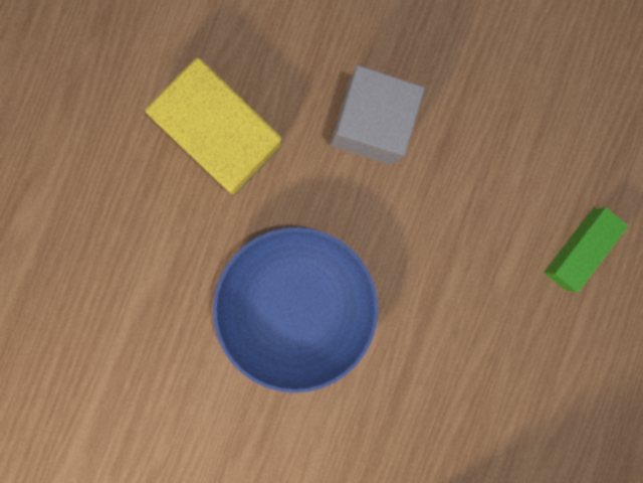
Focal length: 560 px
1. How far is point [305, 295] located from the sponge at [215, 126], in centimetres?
~16.5 cm
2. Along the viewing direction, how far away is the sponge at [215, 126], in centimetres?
~45.5 cm
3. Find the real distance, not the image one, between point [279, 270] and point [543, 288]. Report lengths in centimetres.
~24.5 cm
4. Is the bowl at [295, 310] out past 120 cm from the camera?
no
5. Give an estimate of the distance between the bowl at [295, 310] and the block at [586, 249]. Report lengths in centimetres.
~26.5 cm
